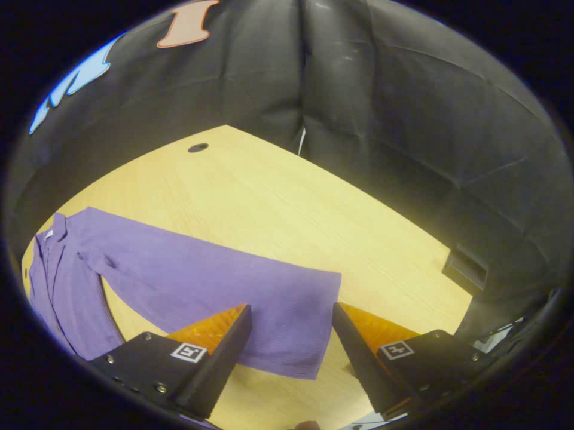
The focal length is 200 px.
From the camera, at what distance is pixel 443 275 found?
0.566 feet

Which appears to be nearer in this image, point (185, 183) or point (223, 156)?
point (185, 183)

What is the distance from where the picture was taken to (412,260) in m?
0.194

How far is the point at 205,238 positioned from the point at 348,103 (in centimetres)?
47.5

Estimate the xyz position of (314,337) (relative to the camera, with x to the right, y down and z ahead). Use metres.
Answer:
(0.024, 0.124, 0.138)

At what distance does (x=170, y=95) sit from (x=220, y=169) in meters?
0.355

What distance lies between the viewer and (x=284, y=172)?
320mm

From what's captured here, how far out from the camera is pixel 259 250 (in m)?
0.209

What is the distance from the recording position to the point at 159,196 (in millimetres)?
282

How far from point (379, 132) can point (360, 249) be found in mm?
364

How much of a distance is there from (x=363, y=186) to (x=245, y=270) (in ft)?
1.473

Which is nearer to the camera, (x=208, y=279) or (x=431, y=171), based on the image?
(x=208, y=279)

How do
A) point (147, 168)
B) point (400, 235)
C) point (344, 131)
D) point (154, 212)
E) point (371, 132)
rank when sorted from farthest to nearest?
point (344, 131)
point (371, 132)
point (147, 168)
point (154, 212)
point (400, 235)

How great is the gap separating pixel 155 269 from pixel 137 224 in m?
0.109

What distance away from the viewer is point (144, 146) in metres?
0.413

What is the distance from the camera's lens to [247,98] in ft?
1.579

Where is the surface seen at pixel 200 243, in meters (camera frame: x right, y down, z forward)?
(-0.105, 0.038, 0.213)

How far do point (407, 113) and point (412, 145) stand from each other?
0.087 m

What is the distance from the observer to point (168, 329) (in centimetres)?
12.9

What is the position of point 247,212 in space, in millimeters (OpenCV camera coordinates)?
(-53, -4, 253)

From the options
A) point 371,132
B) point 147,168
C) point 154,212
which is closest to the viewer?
point 154,212

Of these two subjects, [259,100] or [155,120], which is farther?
[259,100]

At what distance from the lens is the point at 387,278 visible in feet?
0.589
